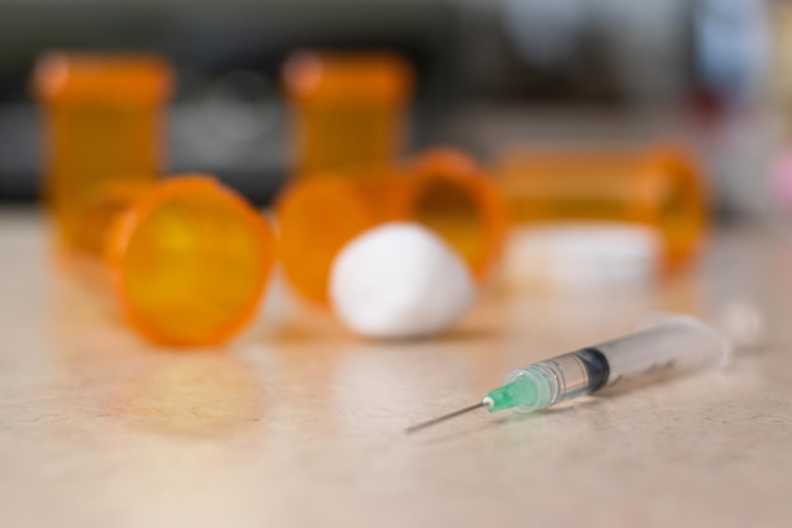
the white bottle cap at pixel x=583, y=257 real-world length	4 centimeters
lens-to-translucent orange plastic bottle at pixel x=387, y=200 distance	47 centimeters
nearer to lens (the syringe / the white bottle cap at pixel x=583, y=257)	The syringe
